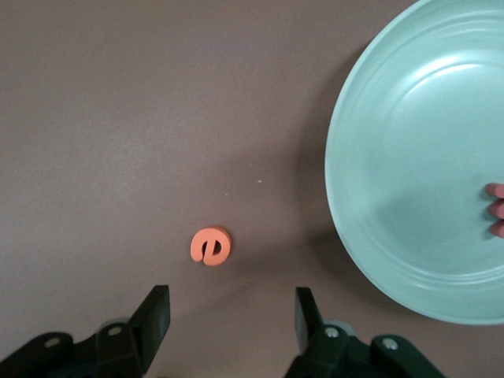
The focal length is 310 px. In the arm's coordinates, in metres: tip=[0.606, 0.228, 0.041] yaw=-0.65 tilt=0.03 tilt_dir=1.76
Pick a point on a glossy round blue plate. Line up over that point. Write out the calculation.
Glossy round blue plate: pixel (415, 150)
Going straight down, the gripper lands at: (238, 271)
Offset right in the image: about 0.113 m
Offset up in the image: about 0.081 m
Image right, in the arm's axes = (cos(yaw), sin(yaw)) = (cos(-0.65), sin(-0.65)) = (0.796, -0.605)
Image up, in the arm's axes = (-sin(yaw), cos(yaw)) = (0.605, 0.796)
Move = offset right * image right + offset up * image up = 0.113 * (0.796, -0.605) + 0.081 * (0.605, 0.796) = (0.139, -0.004) m
New position = tip + move = (0.606, 0.228) + (0.139, -0.004) = (0.745, 0.224) m
Distance to move = sqrt(0.139^2 + (-0.004)^2) = 0.139 m
Already lined up (within 0.02 m)? 0.139 >= 0.02, so no
